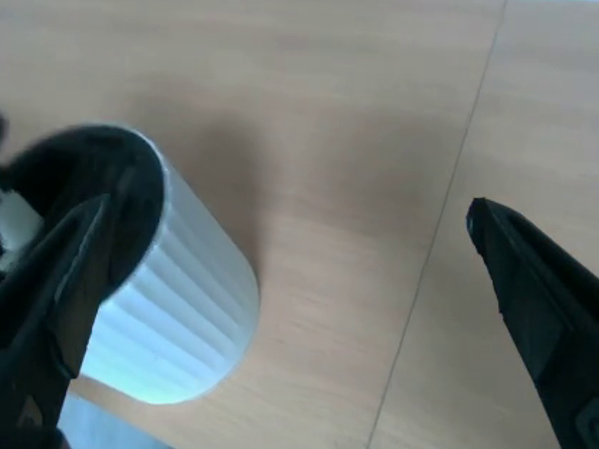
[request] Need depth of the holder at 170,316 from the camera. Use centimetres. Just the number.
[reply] 27.5
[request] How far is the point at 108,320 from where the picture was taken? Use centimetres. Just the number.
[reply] 23.7
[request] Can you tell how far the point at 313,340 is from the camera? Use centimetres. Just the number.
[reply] 39.6
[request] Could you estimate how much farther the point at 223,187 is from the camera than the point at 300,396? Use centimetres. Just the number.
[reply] 11.0
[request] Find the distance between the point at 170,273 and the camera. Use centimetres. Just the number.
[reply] 25.7
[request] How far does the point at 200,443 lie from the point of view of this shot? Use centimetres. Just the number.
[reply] 37.2
